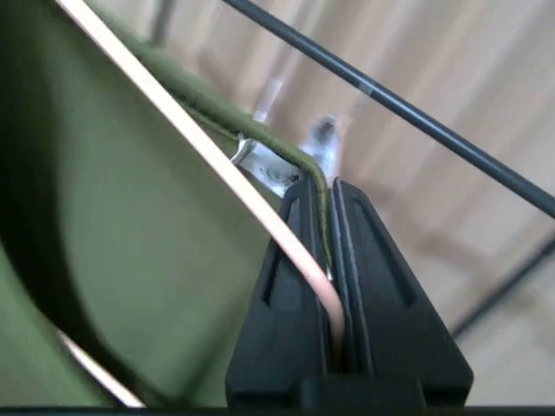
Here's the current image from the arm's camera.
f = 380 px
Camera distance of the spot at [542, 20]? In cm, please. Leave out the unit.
60.3
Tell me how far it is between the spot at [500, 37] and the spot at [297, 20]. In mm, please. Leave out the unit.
383
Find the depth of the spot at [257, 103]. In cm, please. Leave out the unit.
89.8
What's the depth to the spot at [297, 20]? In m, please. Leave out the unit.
0.765
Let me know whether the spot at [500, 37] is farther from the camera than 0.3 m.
yes
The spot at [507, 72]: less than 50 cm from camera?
no
